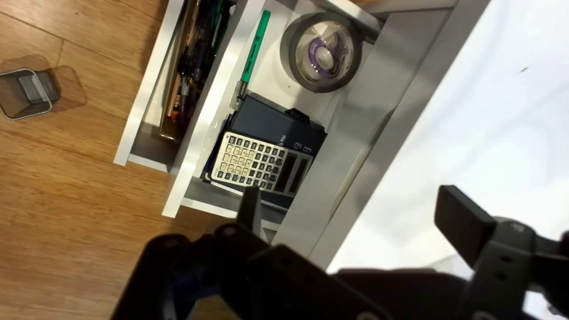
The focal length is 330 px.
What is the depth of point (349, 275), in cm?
9.5
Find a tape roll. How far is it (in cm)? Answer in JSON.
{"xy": [322, 40], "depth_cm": 41.3}
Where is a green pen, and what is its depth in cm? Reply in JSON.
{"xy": [240, 94], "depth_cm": 44.5}
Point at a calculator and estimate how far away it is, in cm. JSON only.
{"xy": [258, 163], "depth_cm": 45.6}
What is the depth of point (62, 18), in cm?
76.8
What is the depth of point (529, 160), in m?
0.300
